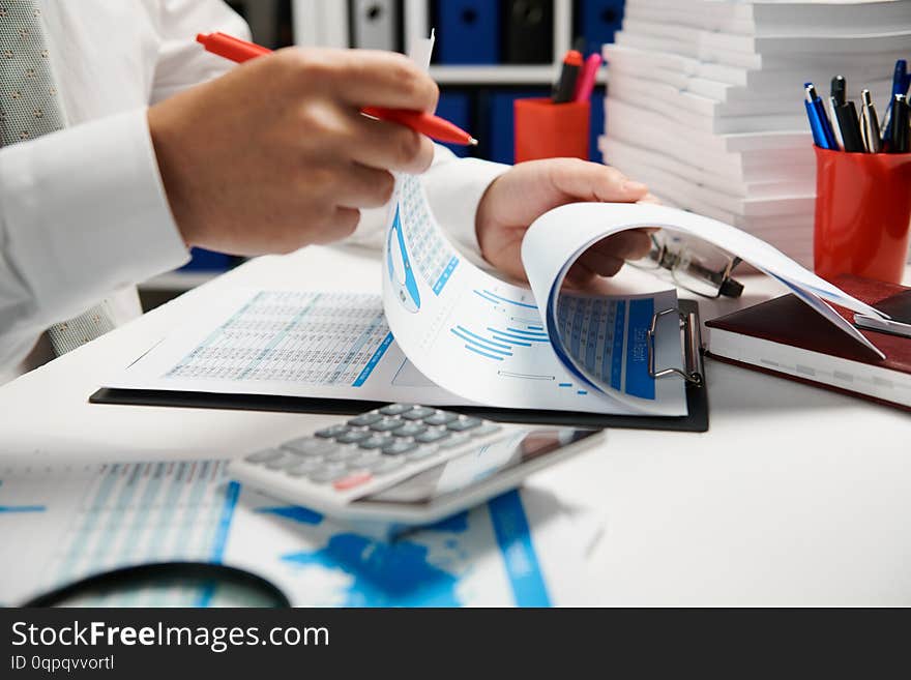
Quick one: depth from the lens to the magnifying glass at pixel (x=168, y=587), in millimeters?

Somewhere near 500 millimeters.

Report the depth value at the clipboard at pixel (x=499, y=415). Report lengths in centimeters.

Depth: 63.4 centimeters.

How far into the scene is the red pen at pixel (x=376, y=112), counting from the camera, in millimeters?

Depth: 619 millimeters.

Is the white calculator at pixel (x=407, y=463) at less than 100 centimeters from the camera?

Yep

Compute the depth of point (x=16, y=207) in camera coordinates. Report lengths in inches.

Roughly 22.7 inches.

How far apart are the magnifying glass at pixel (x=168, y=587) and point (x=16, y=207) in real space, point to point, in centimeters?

Roughly 18.3 centimeters.

